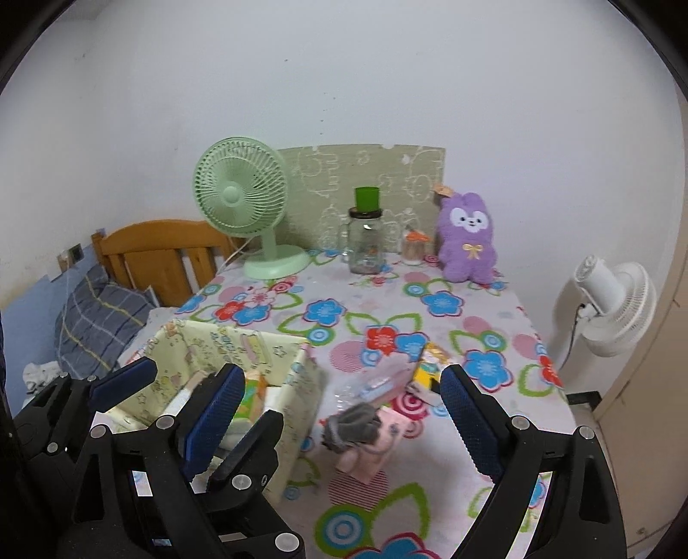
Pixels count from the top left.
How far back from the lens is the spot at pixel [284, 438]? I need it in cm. The spot at pixel [284, 438] sits about 19.2 centimeters away.
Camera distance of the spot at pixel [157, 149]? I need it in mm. 636 millimeters or so.
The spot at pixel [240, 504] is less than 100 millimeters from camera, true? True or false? true
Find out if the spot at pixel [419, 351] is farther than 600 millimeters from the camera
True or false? false
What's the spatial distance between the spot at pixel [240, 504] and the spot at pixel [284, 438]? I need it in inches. Best guess: 5.5 inches.
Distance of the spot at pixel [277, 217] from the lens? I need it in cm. 50.9 centimeters from the camera.
